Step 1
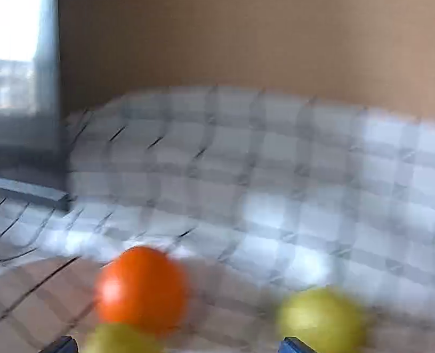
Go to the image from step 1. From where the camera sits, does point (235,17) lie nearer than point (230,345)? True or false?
false
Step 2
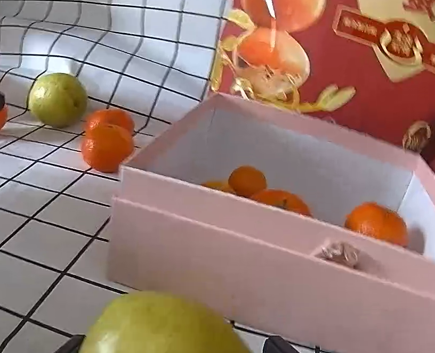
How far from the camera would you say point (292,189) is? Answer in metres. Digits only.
0.358
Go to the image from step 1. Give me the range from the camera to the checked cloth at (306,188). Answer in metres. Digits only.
0.331
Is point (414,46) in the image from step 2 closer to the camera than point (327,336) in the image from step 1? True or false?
false
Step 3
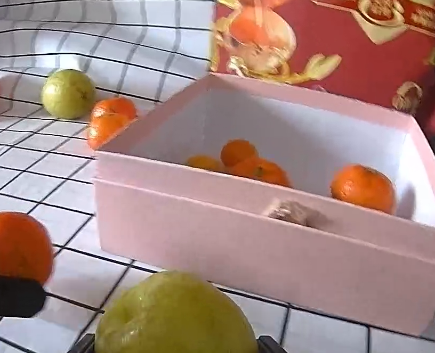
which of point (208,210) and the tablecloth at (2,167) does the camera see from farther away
tablecloth at (2,167)
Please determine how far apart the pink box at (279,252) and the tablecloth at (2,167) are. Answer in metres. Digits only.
0.269
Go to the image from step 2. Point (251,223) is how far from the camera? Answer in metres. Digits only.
0.175
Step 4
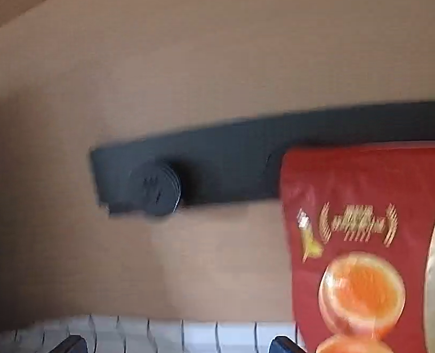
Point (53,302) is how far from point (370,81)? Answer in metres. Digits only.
0.513
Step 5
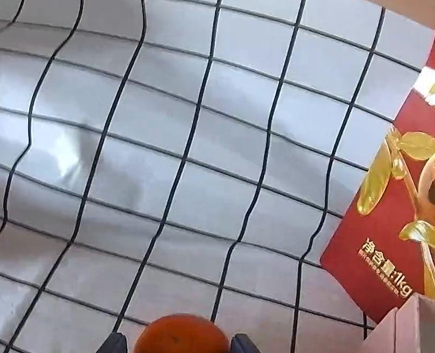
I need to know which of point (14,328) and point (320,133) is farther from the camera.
point (320,133)
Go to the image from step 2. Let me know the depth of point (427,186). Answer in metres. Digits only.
0.297
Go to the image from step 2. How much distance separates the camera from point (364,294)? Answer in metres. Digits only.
0.172
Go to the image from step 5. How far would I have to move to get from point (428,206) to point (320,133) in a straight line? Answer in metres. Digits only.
0.093
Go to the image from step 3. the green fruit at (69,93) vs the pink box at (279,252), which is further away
green fruit
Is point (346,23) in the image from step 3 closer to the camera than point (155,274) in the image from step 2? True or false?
false
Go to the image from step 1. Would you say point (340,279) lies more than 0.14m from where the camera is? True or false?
true
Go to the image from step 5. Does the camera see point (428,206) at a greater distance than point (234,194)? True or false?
false
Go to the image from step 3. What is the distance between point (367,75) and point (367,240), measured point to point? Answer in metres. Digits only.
0.203
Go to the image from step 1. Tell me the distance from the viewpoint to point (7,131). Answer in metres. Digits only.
0.305
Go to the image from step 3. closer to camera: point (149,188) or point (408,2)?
point (149,188)
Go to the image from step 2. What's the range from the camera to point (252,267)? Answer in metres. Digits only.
0.182
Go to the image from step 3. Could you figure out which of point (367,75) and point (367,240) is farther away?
point (367,75)
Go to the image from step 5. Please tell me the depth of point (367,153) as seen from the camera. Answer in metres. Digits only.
0.259
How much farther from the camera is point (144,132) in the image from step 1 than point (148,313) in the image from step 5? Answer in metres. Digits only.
0.190
